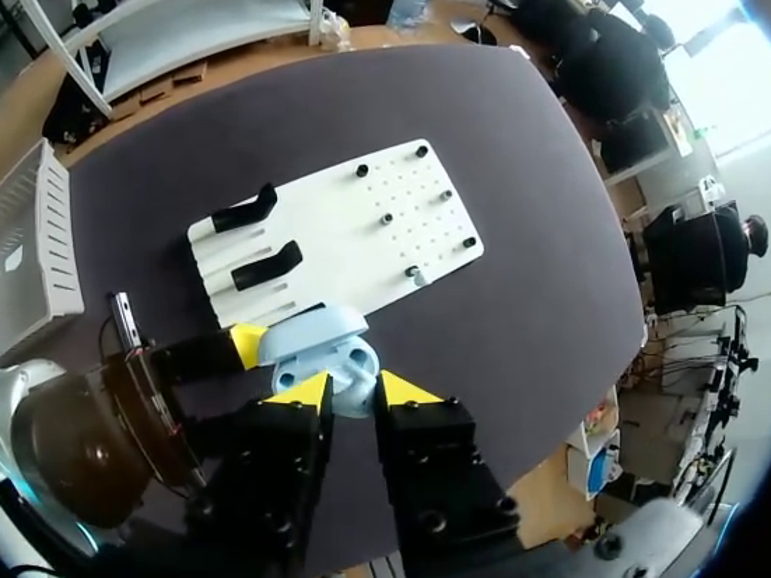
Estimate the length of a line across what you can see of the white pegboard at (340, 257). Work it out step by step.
Real size ≈ 15.3 cm
Edges: (308, 177), (362, 312)
Size in the image = √((362 − 308)² + (312 − 177)²) = 145 px
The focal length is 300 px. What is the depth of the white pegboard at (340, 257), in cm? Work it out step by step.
Depth = focal length × real size / size in the image = 300 × 15.3 / 145 = 31.7 cm
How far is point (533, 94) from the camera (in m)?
0.42
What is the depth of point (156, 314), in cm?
25.9
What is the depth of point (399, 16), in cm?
123.0
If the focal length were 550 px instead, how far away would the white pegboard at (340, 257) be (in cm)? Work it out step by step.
Depth = focal length × real size / size in the image = 550 × 15.3 / 145 = 58.0 cm
